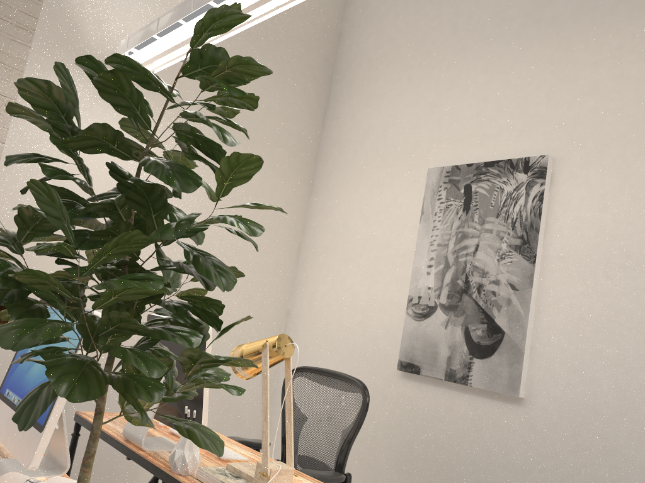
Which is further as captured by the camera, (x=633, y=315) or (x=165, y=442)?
(x=633, y=315)

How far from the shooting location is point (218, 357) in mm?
827

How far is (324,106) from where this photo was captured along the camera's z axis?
165 inches

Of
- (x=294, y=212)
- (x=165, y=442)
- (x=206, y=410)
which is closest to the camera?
(x=206, y=410)

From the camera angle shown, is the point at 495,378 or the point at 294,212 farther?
the point at 294,212

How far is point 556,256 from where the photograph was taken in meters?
2.65

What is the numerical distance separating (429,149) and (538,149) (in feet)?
2.31

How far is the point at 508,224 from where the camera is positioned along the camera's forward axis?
282 centimetres

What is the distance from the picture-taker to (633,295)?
2.37m

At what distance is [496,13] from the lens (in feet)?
10.6

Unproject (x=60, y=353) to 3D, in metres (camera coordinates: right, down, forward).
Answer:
(-0.36, 0.14, 0.77)

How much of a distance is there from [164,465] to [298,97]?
283 cm

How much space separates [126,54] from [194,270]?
2350 millimetres

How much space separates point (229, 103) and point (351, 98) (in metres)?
3.23

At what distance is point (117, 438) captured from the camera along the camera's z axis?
2.13m

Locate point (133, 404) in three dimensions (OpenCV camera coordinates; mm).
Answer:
(-266, 218, 788)

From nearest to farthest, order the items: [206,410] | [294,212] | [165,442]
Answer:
1. [206,410]
2. [165,442]
3. [294,212]

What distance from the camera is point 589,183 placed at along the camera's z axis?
262cm

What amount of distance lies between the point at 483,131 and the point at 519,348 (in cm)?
123

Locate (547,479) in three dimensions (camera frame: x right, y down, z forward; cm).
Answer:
(99, 101, 245)

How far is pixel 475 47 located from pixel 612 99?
0.95 metres

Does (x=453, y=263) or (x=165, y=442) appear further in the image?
(x=453, y=263)

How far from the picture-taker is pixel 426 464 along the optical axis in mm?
2903
